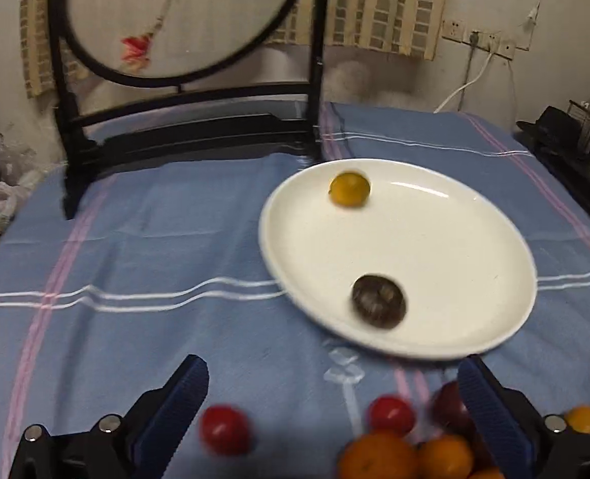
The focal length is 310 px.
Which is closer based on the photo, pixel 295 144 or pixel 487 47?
pixel 295 144

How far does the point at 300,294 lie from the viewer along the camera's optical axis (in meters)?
0.204

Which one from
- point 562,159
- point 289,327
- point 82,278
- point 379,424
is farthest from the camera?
point 562,159

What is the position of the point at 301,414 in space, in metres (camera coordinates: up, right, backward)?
(-0.108, 0.002, -0.172)

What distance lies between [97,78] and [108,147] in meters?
0.806

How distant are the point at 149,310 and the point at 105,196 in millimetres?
219

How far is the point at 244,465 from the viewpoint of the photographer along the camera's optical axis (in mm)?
147

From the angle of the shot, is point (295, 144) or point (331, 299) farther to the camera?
point (295, 144)

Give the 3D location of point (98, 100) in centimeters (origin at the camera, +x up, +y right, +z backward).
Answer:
(52.6, -73.7, -90.4)

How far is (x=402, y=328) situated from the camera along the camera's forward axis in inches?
8.39

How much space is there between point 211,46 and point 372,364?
0.374 m

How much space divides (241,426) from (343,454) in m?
0.059

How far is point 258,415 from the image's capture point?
17.1 centimetres

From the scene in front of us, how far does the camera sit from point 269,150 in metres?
0.436

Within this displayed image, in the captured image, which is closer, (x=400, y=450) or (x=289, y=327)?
(x=400, y=450)

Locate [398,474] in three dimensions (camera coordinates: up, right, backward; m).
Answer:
(-0.117, 0.049, -0.117)

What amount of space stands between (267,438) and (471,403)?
0.418ft

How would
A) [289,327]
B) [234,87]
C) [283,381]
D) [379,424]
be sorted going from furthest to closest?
[234,87] > [289,327] > [283,381] > [379,424]

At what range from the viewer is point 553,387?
0.166m

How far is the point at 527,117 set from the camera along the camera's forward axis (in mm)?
1018

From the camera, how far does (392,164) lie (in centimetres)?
35.1

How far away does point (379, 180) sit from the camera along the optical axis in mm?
347

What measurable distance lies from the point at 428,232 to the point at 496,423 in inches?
10.14
